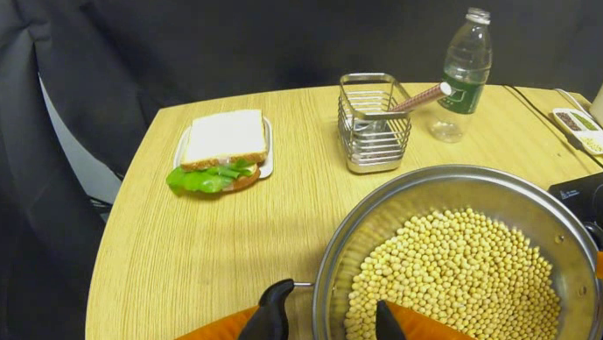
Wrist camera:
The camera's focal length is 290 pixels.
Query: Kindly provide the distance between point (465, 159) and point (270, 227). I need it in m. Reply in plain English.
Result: In the real scene, point (465, 159) and point (270, 227) are separated by 0.301 meters, point to point.
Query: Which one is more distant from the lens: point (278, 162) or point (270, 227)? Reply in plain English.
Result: Comparing how far point (278, 162) and point (270, 227) are from the camera, the farther is point (278, 162).
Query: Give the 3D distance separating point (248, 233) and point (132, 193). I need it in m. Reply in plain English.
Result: In the real scene, point (248, 233) and point (132, 193) are separated by 0.204 meters, point to point.
